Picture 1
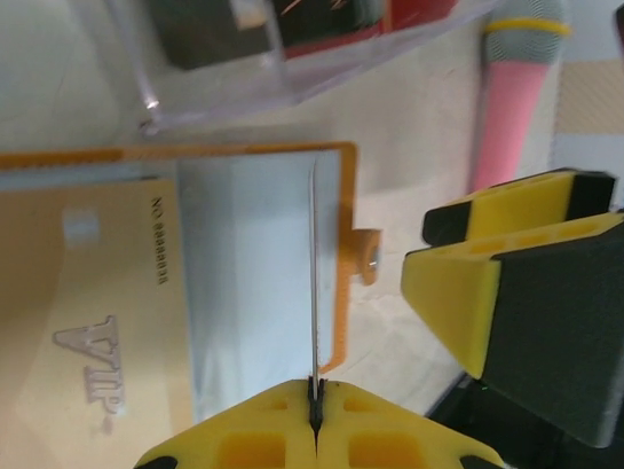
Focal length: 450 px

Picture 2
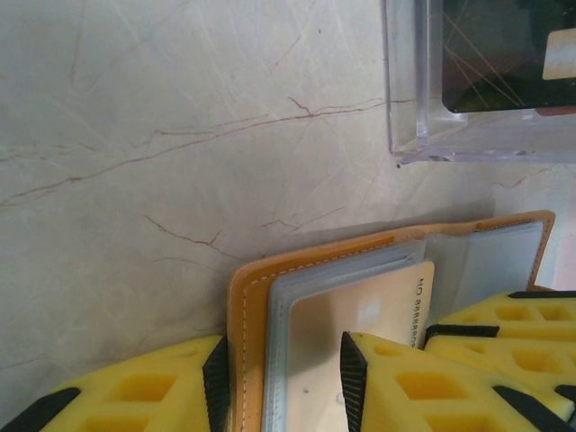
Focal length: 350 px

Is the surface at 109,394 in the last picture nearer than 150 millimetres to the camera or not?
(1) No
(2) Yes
(2) Yes

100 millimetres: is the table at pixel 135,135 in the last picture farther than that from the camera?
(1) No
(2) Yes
(1) No

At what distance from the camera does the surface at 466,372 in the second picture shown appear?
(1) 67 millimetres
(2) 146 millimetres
(1) 67 millimetres

